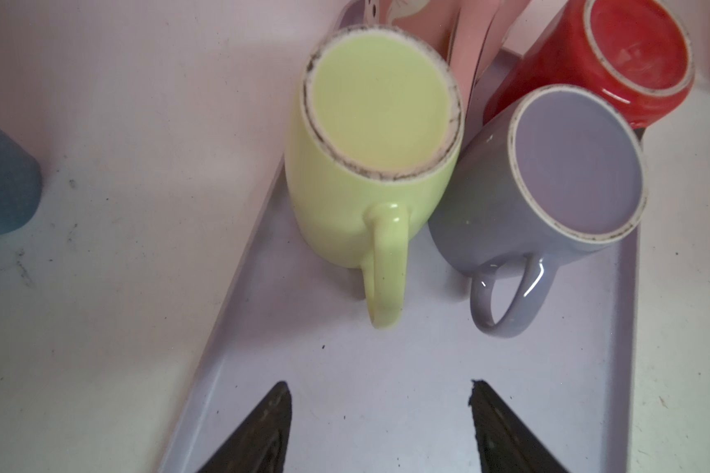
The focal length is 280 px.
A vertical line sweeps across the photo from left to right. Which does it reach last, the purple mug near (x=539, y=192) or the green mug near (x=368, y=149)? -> the purple mug
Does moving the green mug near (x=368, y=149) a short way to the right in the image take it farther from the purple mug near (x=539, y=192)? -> no
